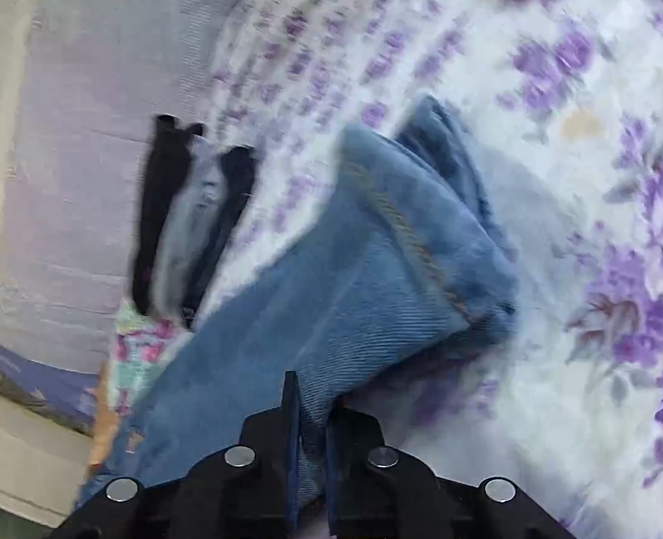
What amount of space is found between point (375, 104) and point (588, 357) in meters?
0.218

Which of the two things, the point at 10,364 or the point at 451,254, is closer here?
the point at 451,254

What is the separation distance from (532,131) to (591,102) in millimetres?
24

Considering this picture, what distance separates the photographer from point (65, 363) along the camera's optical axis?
1.219 meters

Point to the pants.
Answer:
[340, 286]

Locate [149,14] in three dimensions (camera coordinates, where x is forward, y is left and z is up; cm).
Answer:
(59.5, 36.8, 54.0)

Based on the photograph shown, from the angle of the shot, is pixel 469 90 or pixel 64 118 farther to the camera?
pixel 64 118

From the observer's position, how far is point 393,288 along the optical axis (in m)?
0.114

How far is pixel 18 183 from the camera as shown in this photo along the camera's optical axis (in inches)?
31.32

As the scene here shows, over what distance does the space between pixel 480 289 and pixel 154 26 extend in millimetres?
840

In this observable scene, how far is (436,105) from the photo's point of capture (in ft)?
0.484

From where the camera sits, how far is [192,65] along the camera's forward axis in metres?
0.696

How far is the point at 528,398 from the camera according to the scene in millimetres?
79

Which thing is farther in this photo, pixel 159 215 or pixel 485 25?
pixel 159 215

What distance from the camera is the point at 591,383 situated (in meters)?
0.066

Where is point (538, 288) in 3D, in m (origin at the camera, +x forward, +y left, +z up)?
(0.089, -0.054, -0.004)

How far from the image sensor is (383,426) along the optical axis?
0.122m

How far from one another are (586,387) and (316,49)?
0.585 meters
